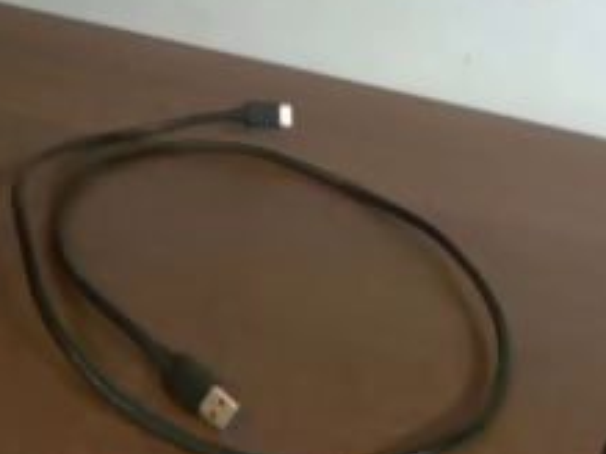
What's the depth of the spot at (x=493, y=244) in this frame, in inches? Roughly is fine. The spot at (x=493, y=244) sits about 20 inches away.
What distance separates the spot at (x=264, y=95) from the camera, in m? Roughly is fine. The camera is 0.58 meters from the spot at (x=264, y=95).
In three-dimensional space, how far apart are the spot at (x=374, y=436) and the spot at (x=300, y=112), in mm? approx 265 millimeters
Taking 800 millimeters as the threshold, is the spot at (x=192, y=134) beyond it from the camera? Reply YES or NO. NO.
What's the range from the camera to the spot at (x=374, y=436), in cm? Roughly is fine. Maybe 36 centimeters.
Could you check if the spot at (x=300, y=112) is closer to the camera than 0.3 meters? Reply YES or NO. NO.
